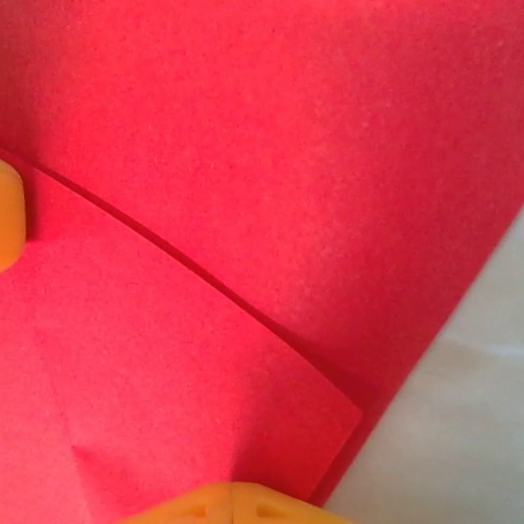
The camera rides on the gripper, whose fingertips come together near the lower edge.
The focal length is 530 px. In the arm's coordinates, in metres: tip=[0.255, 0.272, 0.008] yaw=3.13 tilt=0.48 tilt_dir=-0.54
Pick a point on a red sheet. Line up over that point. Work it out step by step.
Red sheet: at (310, 157)
Going straight down, the gripper lands at: (235, 508)
Gap right in the picture ≈ 0.012 m
Gap up in the picture ≈ 0.059 m
Picture right, in the arm's axes = (cos(yaw), sin(yaw)) = (cos(3.13), sin(3.13)) = (-1.000, 0.012)
Picture up, in the arm's axes = (-sin(yaw), cos(yaw)) = (-0.012, -1.000)
Move = gap right * picture right + gap up * picture up = 0.012 * (-1.000, 0.012) + 0.059 * (-0.012, -1.000) = (-0.013, -0.059) m
Target = tip + move = (0.255, 0.272) + (-0.013, -0.059) = (0.242, 0.213) m
Distance to move = sqrt((-0.013)^2 + (-0.059)^2) = 0.060 m
Already lined up (within 0.02 m)? 0.060 >= 0.02, so no
